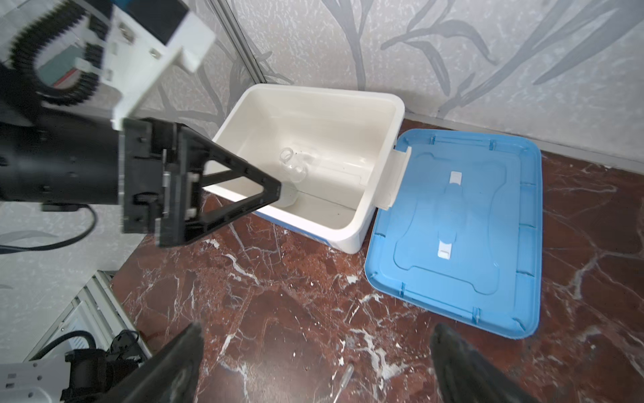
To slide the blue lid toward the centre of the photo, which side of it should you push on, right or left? right
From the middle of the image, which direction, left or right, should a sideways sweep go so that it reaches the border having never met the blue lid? left
